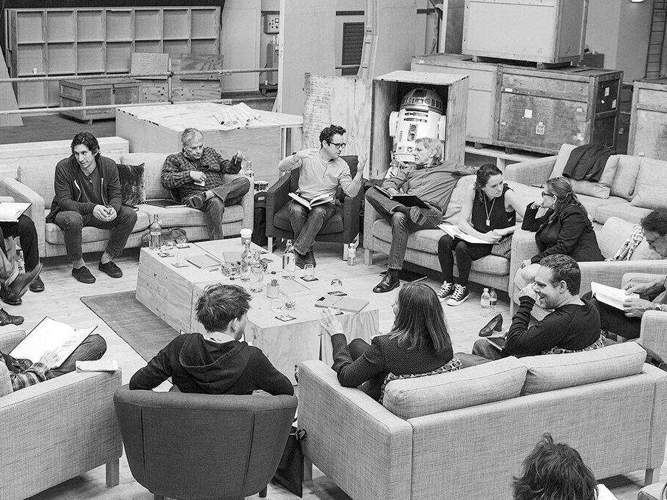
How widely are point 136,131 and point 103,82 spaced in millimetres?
3528

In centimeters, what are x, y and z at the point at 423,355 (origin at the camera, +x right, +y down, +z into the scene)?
(36, 42, 416)

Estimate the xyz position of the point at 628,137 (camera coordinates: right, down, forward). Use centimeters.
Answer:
(319, -122, 1132)

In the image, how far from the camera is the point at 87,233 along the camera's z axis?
7439 mm

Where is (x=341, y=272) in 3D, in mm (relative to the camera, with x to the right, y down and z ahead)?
(61, 168, 7808)

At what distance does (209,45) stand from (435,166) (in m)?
7.41

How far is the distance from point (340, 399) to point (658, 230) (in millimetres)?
2255

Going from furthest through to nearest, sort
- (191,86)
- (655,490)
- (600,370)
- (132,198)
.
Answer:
(191,86) > (132,198) > (600,370) > (655,490)

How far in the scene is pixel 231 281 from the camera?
625cm

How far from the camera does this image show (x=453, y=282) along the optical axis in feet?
23.8

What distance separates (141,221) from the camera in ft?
25.0

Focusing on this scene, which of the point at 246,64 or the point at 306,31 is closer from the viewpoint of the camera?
the point at 306,31

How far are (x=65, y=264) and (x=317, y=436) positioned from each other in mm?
3985

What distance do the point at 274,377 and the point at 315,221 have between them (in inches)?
142

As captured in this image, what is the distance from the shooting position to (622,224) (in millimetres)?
6825

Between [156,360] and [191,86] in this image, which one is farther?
[191,86]

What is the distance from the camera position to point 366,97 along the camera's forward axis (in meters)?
9.74

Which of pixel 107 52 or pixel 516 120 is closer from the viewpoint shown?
pixel 516 120

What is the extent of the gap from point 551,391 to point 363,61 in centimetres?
772

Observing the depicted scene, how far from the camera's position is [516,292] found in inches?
261

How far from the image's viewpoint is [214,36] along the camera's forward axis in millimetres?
14359

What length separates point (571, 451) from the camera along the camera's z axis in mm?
2908

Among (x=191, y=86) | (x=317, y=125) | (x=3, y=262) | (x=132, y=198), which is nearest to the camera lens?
(x=3, y=262)
